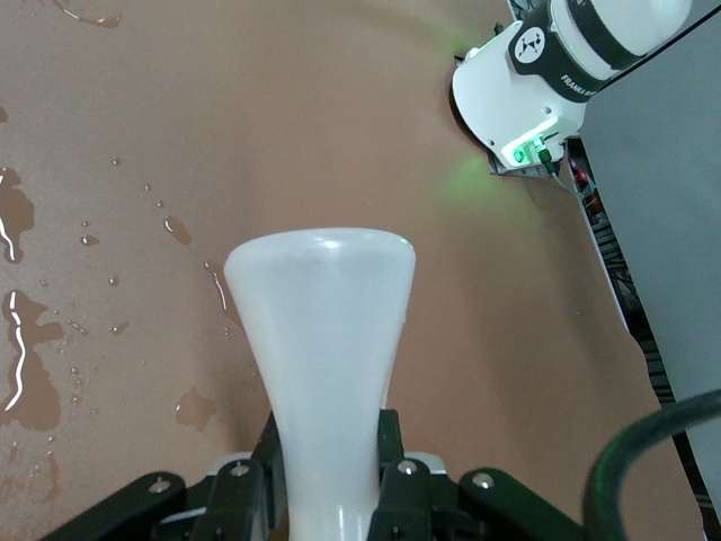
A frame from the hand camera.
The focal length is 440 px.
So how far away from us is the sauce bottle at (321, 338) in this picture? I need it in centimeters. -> 12.5
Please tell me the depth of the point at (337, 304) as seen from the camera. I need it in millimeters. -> 127
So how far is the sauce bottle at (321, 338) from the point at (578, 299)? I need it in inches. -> 22.5
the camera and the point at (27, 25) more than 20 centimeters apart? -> yes
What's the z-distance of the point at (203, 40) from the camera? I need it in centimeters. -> 39.8
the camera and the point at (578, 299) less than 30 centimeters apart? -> no
